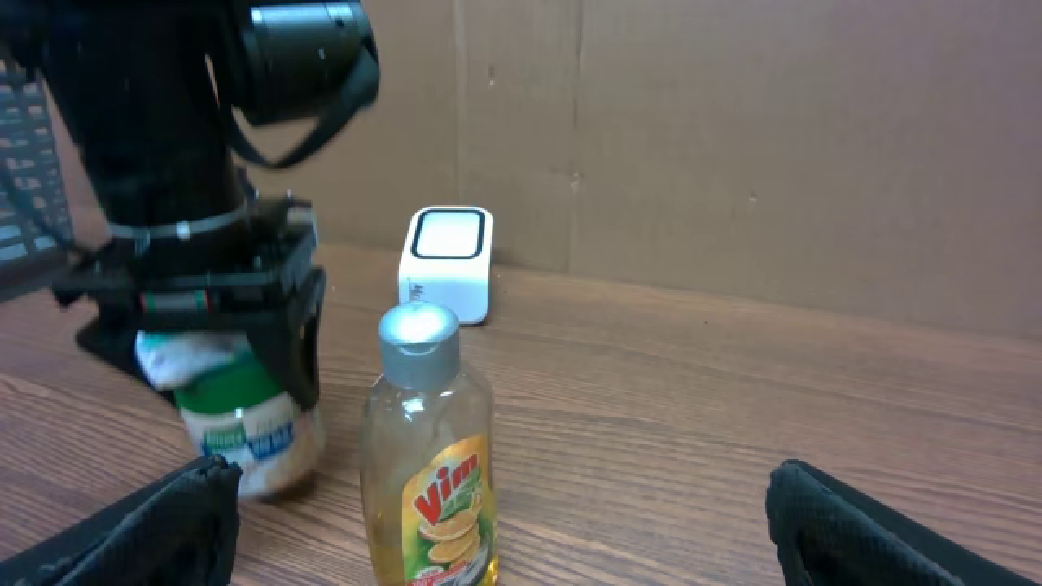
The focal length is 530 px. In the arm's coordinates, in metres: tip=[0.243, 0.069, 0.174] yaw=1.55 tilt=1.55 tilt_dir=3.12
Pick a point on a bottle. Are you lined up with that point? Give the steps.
Bottle: pixel (429, 485)
Spot straight below the gripper: below the image
Error right in the image ≈ -0.037 m
Error up in the image ≈ 0.091 m
Image right, in the arm's axes = (cos(yaw), sin(yaw)) = (cos(1.55), sin(1.55)) = (0.021, 1.000)
Image up, in the arm's axes = (-sin(yaw), cos(yaw)) = (-1.000, 0.021)
Move = error right × image right + error up × image up = -0.037 × (0.021, 1.000) + 0.091 × (-1.000, 0.021) = (-0.092, -0.035) m
Target = tip + move = (0.243, 0.069) + (-0.092, -0.035) = (0.151, 0.034) m
Distance to move = √((-0.092)² + (-0.035)²) = 0.098 m
Lined up (within 0.02 m)? 0.098 ≥ 0.02, so no
